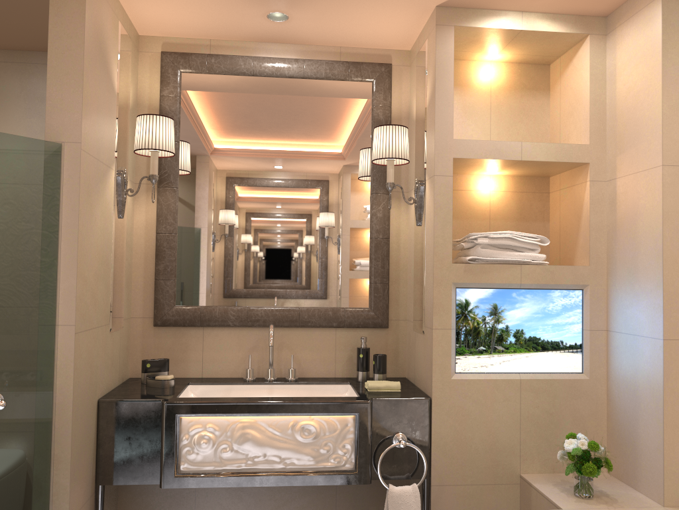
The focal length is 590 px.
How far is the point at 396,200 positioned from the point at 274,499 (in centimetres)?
153

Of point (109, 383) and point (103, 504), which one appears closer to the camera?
point (103, 504)

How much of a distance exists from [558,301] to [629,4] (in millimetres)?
1247

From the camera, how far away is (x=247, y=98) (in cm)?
287

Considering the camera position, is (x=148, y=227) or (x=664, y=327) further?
(x=148, y=227)

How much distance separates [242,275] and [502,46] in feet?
5.32

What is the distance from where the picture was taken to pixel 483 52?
279cm

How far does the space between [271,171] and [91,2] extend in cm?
106

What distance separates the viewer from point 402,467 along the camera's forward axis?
240 cm

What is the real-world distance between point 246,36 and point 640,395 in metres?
2.34

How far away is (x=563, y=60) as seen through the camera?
2.79 meters

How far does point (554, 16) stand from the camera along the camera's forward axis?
2.54m

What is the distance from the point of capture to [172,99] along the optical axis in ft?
9.22

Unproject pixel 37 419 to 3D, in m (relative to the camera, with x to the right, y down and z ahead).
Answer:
(-1.91, 1.04, 3.72)

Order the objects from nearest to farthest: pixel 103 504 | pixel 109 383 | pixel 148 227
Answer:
pixel 103 504 → pixel 109 383 → pixel 148 227

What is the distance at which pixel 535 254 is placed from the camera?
2.51m

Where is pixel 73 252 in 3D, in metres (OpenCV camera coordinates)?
(-0.92, -0.01, 2.03)

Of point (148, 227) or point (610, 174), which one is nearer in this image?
point (610, 174)

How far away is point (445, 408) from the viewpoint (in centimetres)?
243

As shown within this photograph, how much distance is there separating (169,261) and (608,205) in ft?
6.53

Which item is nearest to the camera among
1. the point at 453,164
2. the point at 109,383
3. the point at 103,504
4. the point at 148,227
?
the point at 103,504

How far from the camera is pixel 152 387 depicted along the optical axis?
8.36 ft

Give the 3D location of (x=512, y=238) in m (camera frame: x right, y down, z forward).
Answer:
(0.74, -0.07, 2.49)
